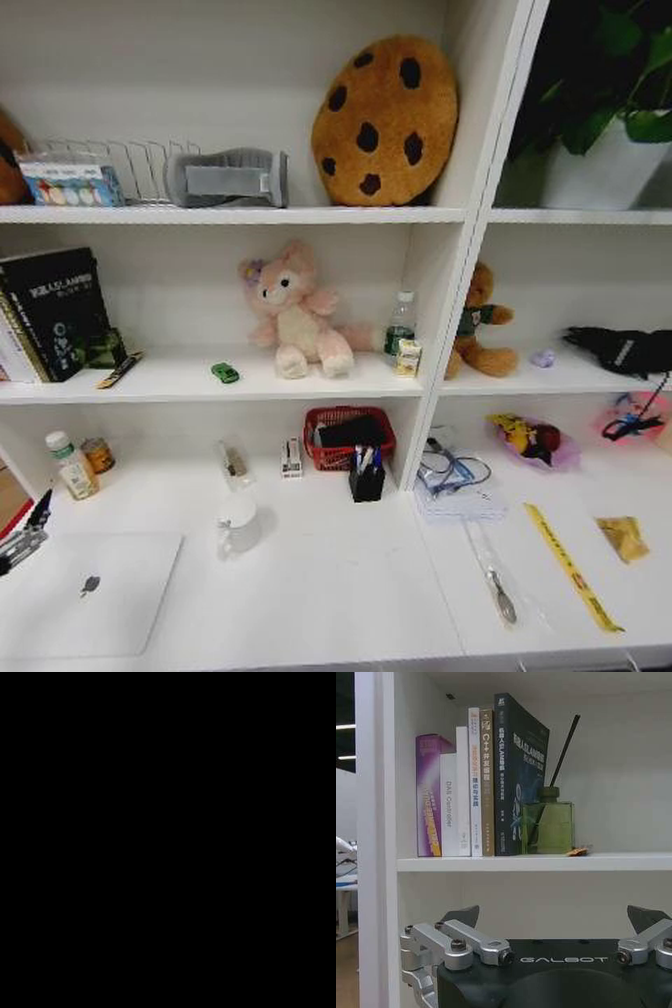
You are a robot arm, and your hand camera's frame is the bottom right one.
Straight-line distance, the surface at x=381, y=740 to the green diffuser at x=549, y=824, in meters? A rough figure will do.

approximately 0.49m

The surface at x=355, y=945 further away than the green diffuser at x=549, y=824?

yes

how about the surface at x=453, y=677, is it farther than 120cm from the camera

no

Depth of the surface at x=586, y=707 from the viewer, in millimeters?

approximately 622mm

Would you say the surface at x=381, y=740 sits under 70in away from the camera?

yes

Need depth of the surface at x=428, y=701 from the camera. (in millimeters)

approximately 573mm

